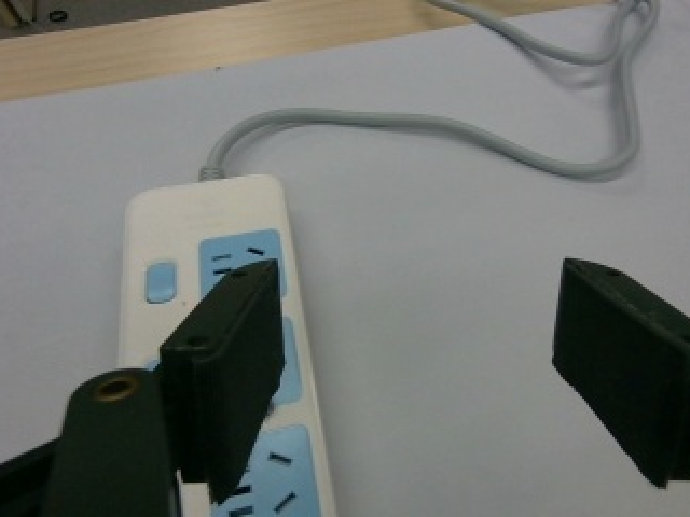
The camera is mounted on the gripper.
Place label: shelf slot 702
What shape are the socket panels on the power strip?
They look roughly square with rounded corners.
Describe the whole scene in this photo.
A power strip lies on a pale, flat surface, with its cord curving away toward the upper right. Two dark gripper jaws reach in from the left and right edges, and the left one covers part of the strip. A strip of light wood runs along the far side.
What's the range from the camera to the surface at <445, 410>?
195 millimetres
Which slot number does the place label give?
The label gives slot number 702.
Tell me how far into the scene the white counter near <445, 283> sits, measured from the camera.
226 millimetres
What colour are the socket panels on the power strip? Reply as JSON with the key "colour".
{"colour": "light blue"}
